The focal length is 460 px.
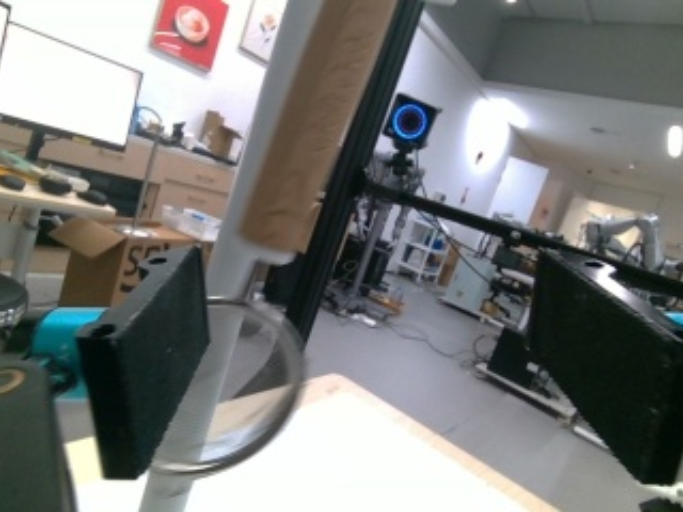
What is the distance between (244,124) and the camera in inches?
138.26

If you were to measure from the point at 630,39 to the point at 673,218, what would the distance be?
1.92 m

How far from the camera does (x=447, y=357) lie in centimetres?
351.0

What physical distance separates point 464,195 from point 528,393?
3134 millimetres

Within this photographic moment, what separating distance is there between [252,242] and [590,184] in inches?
229.15

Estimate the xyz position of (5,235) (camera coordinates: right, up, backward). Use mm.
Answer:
(-1231, 74, -1627)

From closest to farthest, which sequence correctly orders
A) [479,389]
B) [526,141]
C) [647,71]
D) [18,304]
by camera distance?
1. [18,304]
2. [479,389]
3. [647,71]
4. [526,141]

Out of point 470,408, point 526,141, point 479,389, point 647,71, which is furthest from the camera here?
point 526,141

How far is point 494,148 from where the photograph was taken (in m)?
5.61

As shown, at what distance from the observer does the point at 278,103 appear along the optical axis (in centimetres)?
17.3

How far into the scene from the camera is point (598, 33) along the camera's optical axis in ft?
16.50

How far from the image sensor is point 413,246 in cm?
552.1

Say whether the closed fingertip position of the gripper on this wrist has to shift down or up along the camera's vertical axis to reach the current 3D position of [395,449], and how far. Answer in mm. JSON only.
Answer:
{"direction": "down", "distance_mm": 280}

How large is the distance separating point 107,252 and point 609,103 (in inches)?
210.76

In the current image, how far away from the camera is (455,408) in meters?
2.58

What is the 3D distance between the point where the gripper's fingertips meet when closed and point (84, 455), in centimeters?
46.5

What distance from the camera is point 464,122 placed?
18.630ft

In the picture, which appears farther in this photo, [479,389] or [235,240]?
[479,389]

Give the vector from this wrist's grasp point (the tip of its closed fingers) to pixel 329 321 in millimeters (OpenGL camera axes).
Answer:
(-95, -466, -3244)

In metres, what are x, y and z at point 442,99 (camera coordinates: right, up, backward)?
(1.158, 1.803, -5.348)

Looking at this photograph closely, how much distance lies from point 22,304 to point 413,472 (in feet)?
3.44

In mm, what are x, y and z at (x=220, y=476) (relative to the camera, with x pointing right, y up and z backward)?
(-130, -237, -489)

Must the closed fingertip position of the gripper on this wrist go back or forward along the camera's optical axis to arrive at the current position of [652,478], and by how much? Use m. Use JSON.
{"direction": "back", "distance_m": 0.039}

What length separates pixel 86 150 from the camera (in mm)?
2301

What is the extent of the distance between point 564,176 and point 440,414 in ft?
12.98

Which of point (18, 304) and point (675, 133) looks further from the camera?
point (675, 133)

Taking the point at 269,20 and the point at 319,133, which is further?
the point at 269,20
